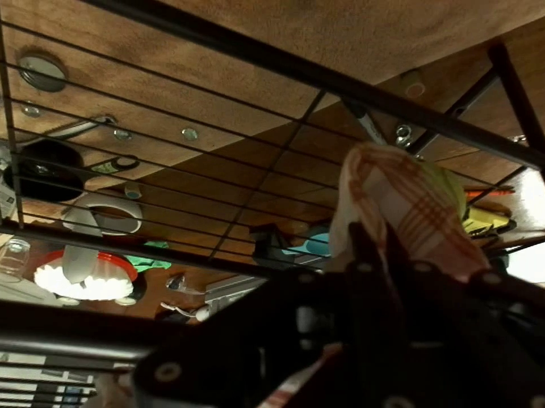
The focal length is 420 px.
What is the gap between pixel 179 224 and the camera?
66.7 centimetres

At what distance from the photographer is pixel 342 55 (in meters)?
0.409

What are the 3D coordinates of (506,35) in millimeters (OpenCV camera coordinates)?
(224, -162, 391)

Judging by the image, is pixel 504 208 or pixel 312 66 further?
pixel 504 208

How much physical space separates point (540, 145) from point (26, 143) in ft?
1.769

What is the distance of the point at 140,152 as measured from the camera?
525 mm

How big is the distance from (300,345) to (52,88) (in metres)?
0.423

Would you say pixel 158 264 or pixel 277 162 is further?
pixel 158 264

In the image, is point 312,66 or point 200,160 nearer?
point 312,66

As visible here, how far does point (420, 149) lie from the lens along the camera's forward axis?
49.9cm

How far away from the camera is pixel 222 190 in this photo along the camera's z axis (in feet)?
1.954

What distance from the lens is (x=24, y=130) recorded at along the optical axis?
48.6 centimetres

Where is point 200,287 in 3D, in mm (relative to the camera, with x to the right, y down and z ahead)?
(-147, 171, 865)

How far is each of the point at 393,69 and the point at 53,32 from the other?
0.326 m

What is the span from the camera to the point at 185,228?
0.663 m

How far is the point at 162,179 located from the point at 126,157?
0.064m

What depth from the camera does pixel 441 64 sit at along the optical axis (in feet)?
1.380

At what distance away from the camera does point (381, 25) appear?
0.381 m

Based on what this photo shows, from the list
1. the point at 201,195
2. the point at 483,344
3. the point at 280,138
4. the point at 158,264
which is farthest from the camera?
the point at 158,264

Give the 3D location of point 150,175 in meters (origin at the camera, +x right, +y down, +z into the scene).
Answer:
(-0.163, -0.038, 0.565)

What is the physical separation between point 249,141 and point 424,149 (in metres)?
0.218

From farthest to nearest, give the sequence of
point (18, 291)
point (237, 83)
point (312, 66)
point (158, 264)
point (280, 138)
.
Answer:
1. point (18, 291)
2. point (158, 264)
3. point (280, 138)
4. point (237, 83)
5. point (312, 66)

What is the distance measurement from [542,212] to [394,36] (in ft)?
1.424
